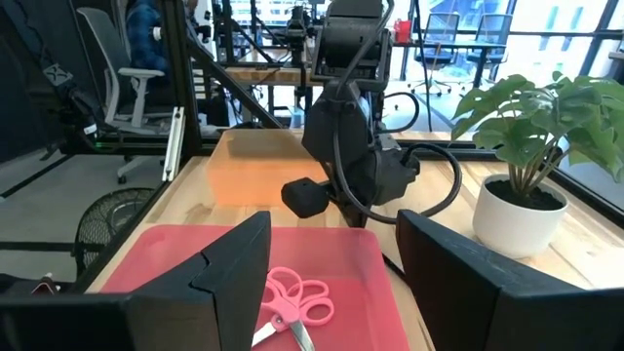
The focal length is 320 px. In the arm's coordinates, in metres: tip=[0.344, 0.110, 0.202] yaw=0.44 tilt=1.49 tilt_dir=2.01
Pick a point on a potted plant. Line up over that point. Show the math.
Potted plant: pixel (556, 121)
Where the gripper would land: below the image
Offset right in the image ≈ 0.233 m
Offset up in the image ≈ 0.213 m
Image right, in the arm's axes = (cos(yaw), sin(yaw)) = (cos(0.44), sin(0.44)) = (0.905, 0.426)
Image up, in the arm's axes = (-sin(yaw), cos(yaw)) = (-0.426, 0.905)
Move = offset right × image right + offset up × image up = 0.233 × (0.905, 0.426) + 0.213 × (-0.426, 0.905) = (0.120, 0.292) m
Goal = tip + move = (0.344, 0.110) + (0.120, 0.292) = (0.464, 0.402) m
Distance to move = √(0.120² + 0.292²) = 0.316 m
Lined up before the move (within 0.02 m)? 0.316 ≥ 0.02, so no
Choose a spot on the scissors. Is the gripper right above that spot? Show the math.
Scissors: pixel (291, 307)
Where the gripper would land: below the image
Offset right in the image ≈ -0.036 m
Offset up in the image ≈ 0.141 m
Image right, in the arm's axes = (cos(yaw), sin(yaw)) = (cos(0.44), sin(0.44)) = (0.905, 0.426)
Image up, in the arm's axes = (-sin(yaw), cos(yaw)) = (-0.426, 0.905)
Move = offset right × image right + offset up × image up = -0.036 × (0.905, 0.426) + 0.141 × (-0.426, 0.905) = (-0.093, 0.112) m
Goal = tip + move = (0.344, 0.110) + (-0.093, 0.112) = (0.251, 0.222) m
Distance to move = √((-0.093)² + 0.112²) = 0.146 m
Lined up (within 0.02 m)? 0.146 ≥ 0.02, so no
